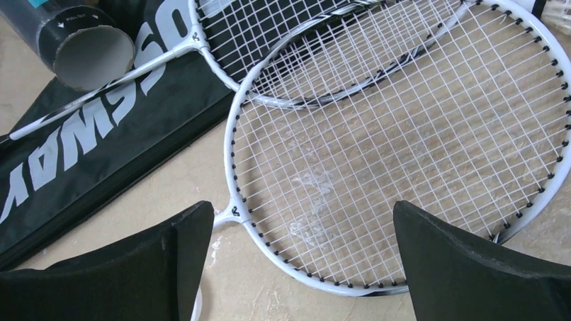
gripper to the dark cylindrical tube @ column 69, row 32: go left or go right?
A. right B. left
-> B
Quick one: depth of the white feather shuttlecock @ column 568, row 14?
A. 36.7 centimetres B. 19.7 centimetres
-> B
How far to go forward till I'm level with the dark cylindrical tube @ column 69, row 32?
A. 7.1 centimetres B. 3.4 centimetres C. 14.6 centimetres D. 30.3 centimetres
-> C
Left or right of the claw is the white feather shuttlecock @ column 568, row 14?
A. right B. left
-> A
